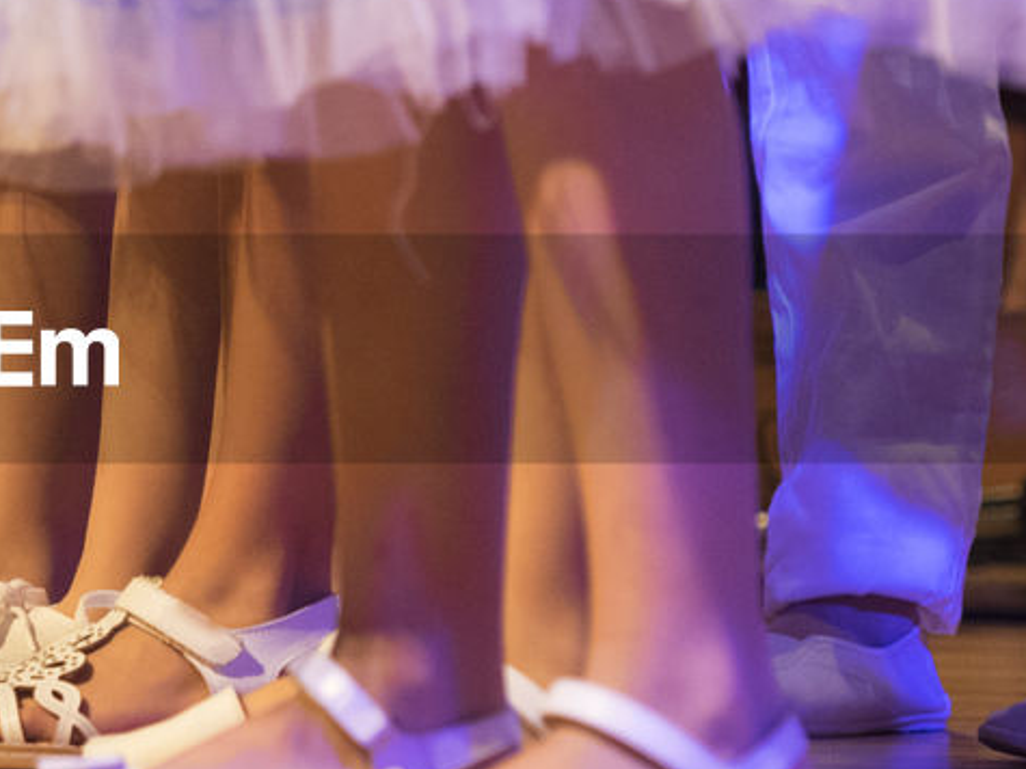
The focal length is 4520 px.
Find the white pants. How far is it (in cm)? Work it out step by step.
Pixel: (875, 316)
Opposite edges: (852, 29), (880, 597)
Apparent size = sqrt((880 - 852)**2 + (597 - 29)**2) = 569 px
Real size ~ 27.1 cm
Depth = focal length * real size / apparent size = 4520 * 27.1 / 569 = 215.3 cm
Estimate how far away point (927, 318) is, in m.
2.14
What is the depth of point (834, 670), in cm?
204.8
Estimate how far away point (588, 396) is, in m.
1.53
